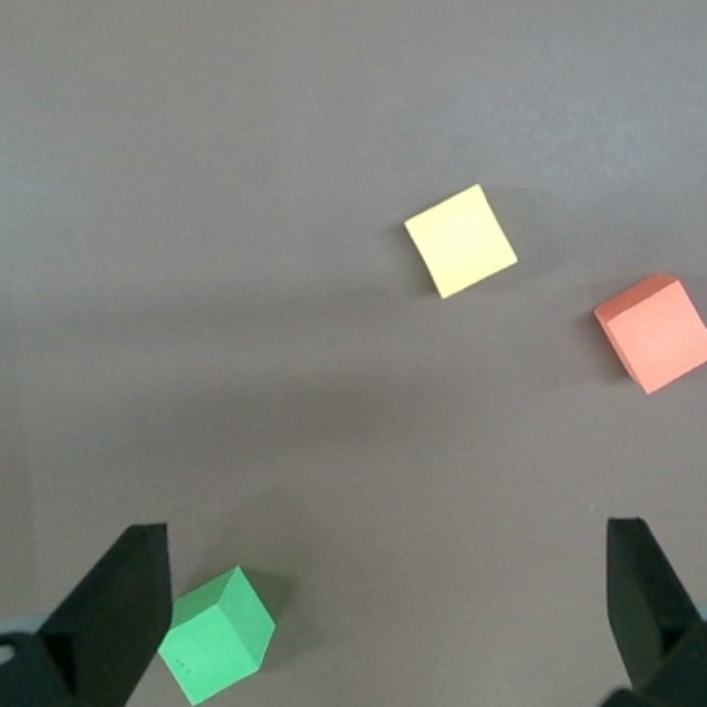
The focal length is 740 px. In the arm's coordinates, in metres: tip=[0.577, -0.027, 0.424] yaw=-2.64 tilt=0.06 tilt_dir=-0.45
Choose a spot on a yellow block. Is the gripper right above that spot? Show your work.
Yellow block: at (460, 240)
Spot straight below the gripper: (439, 303)
Gap right in the image: about 0.017 m
Gap up in the image: about 0.052 m
Image right, in the arm's axes = (cos(yaw), sin(yaw)) = (cos(-2.64), sin(-2.64)) = (-0.877, -0.481)
Image up, in the arm's axes = (-sin(yaw), cos(yaw)) = (0.481, -0.877)
Move = gap right * image right + gap up * image up = 0.017 * (-0.877, -0.481) + 0.052 * (0.481, -0.877) = (0.010, -0.054) m
New position = tip + move = (0.577, -0.027) + (0.010, -0.054) = (0.587, -0.081) m
Distance to move = sqrt(0.010^2 + (-0.054)^2) = 0.055 m
Lined up (within 0.02 m)? 0.055 >= 0.02, so no
